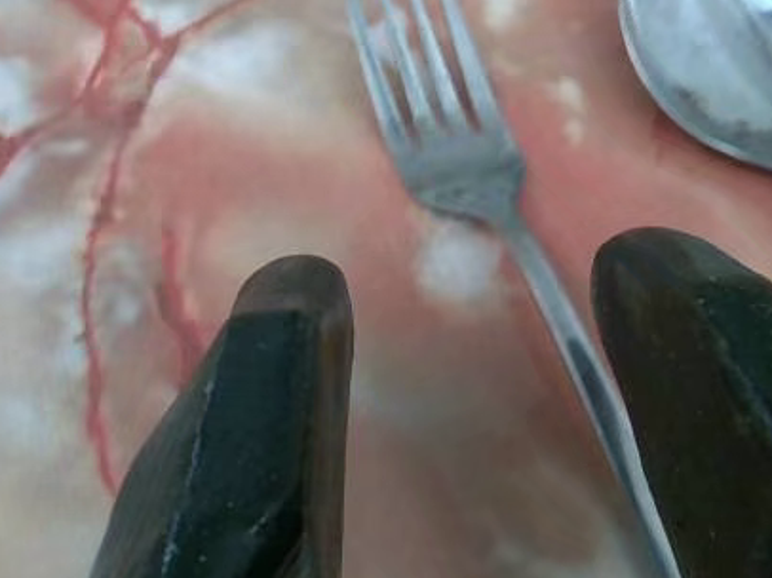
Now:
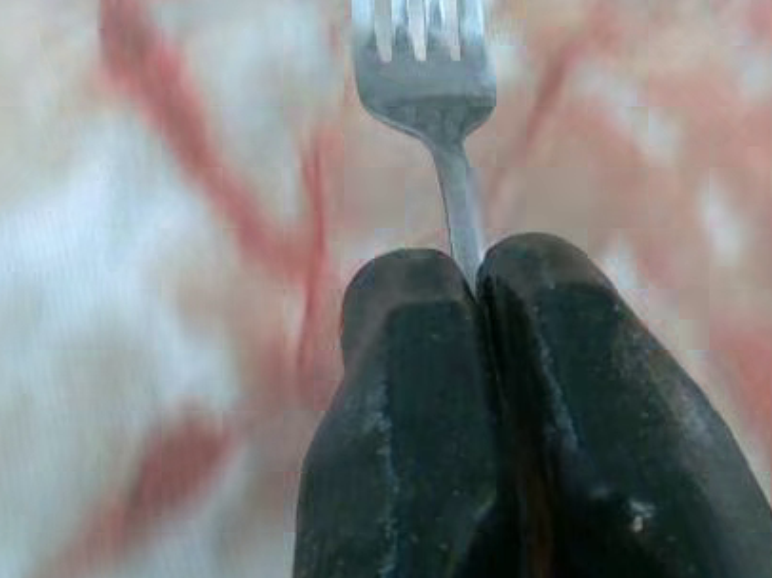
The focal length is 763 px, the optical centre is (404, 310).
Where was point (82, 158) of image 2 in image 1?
out of view
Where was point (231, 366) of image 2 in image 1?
[28, 89]
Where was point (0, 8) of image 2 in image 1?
out of view
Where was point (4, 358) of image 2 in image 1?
out of view
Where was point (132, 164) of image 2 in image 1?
out of view
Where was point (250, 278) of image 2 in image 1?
[58, 17]
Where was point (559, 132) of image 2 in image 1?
out of view
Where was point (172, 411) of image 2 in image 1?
out of view
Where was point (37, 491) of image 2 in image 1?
out of view
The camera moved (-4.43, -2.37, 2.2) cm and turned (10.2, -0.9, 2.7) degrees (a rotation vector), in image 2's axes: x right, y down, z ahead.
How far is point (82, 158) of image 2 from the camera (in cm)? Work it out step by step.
Match in image 1: out of view, so can't triangulate
Depth by eye ≈ 18.1 cm
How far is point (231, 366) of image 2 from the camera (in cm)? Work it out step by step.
Match in image 1: (28, 89)
Lens distortion: small
With the camera's turn undone = (28, 89) rotated by (-10.2, 0.9, -2.7) degrees = (48, 248)
Parallax in x = 48 - 231 = -183 px
Pixels from centre = 48 - 404 = -356 px
Depth = (focal length * move right - pixels from centre * move ahead) / parallax = (763 * (-4.43) - (-356) * 2.2) / (-183) = (-3380.09 - (-783.2)) / (-183) = -2596.89 / (-183) = 14.2 cm
